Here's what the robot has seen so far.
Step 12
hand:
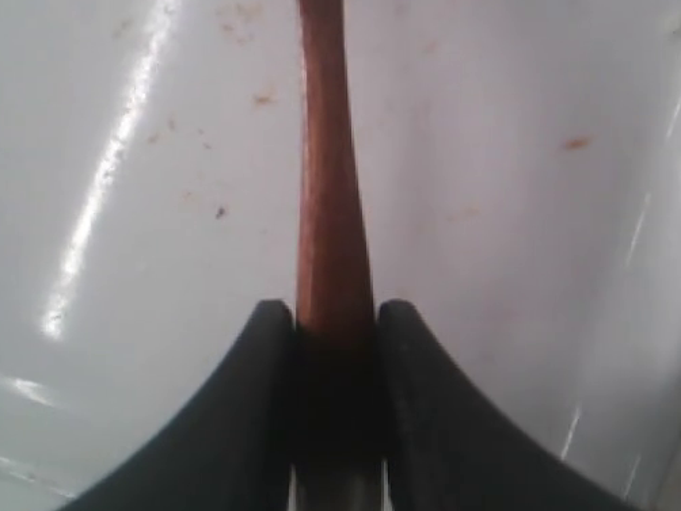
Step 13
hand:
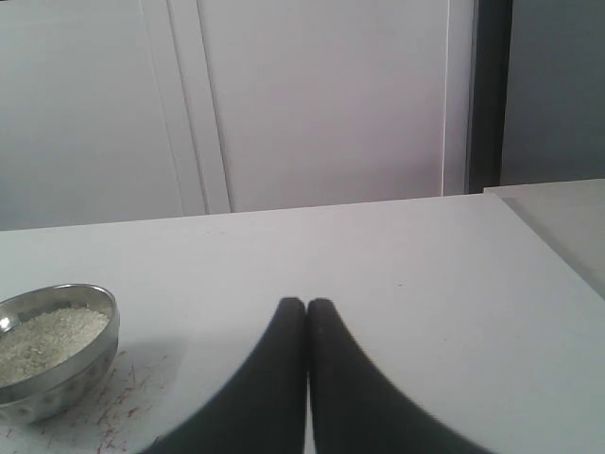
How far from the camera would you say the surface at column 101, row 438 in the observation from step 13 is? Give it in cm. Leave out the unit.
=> 36.0
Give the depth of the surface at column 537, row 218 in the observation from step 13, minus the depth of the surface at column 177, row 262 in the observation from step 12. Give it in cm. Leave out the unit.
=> 51.1
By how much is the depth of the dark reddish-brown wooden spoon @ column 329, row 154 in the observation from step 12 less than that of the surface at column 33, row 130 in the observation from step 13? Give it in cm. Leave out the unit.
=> 84.8
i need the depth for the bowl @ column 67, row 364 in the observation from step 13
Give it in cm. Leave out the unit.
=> 35.5
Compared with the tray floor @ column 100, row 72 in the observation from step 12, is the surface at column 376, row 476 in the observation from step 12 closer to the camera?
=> Yep.
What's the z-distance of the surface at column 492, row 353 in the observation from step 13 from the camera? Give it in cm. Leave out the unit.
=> 41.4
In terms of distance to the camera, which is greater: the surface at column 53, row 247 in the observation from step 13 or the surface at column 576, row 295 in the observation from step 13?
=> surface at column 53, row 247 in the observation from step 13
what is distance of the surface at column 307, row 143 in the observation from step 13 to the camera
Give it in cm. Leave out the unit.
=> 93.3
